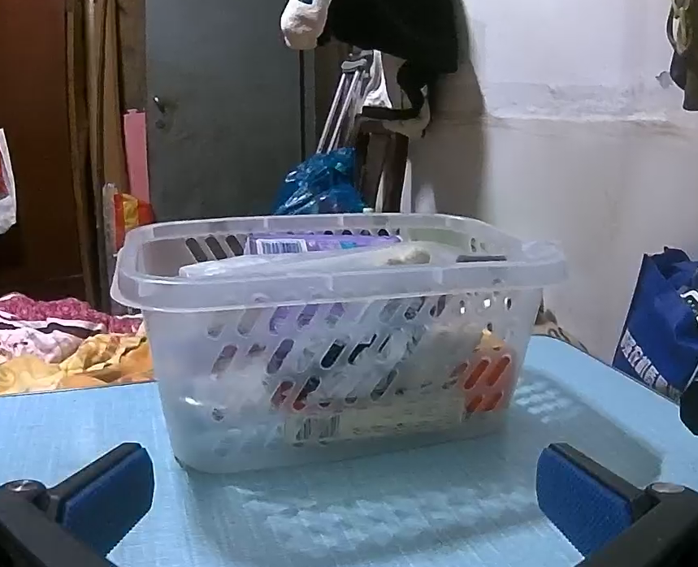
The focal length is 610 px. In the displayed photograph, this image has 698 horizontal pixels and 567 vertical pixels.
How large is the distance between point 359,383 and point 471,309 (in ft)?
0.273

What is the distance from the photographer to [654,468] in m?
0.364

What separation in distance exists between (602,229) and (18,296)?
51.21 inches

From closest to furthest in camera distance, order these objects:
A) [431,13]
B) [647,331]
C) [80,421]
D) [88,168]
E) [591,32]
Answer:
[80,421] → [647,331] → [591,32] → [431,13] → [88,168]

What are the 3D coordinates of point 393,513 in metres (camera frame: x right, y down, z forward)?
(0.026, 0.131, 0.328)

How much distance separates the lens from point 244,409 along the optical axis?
35.2cm

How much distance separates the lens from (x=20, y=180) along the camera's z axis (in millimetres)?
2174

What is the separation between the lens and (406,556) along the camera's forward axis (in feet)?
0.958

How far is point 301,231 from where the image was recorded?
19.63 inches

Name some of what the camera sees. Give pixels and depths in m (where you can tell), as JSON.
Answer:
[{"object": "clear plastic basket", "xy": [344, 272]}, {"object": "light blue table", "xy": [385, 540], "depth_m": 0.304}]

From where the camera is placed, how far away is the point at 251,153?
2.813 meters

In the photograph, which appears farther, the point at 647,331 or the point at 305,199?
the point at 305,199

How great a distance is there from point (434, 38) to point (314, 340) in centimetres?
128.4

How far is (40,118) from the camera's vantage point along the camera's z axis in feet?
7.038

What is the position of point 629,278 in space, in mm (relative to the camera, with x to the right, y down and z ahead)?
(518, -14, 1037)

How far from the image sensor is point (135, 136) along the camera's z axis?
2.652 m

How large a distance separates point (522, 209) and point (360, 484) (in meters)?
1.090

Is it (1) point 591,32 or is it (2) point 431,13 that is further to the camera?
(2) point 431,13
